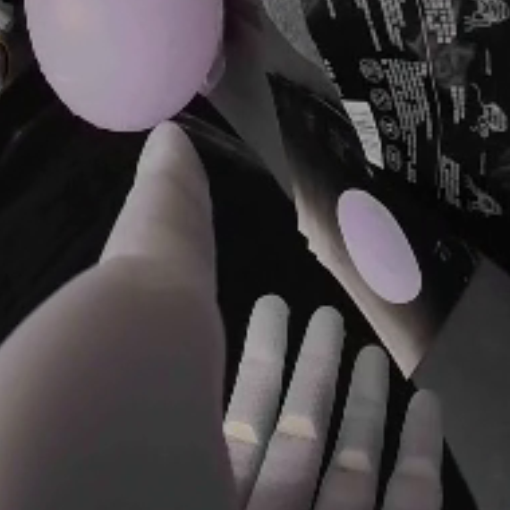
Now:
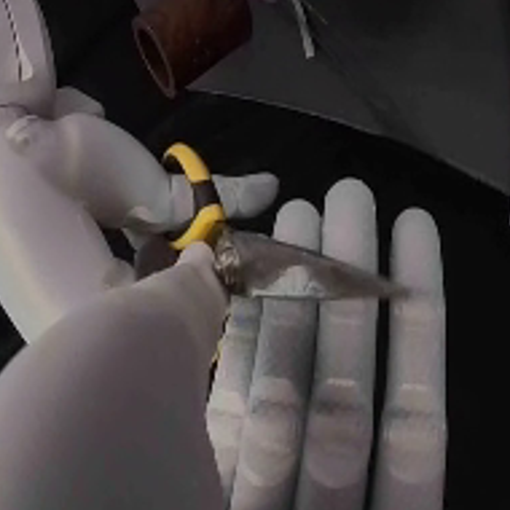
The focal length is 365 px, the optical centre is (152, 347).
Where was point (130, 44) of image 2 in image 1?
out of view
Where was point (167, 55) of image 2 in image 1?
hidden
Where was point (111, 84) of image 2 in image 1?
out of view
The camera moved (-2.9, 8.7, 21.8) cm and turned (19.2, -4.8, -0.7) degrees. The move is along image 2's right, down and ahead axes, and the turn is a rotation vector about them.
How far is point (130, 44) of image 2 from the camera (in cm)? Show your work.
Match in image 1: out of view, so can't triangulate
Depth by eye ≈ 106.5 cm
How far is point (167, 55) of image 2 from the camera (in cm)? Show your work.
Match in image 1: hidden, so can't triangulate
Depth by eye ≈ 32.2 cm
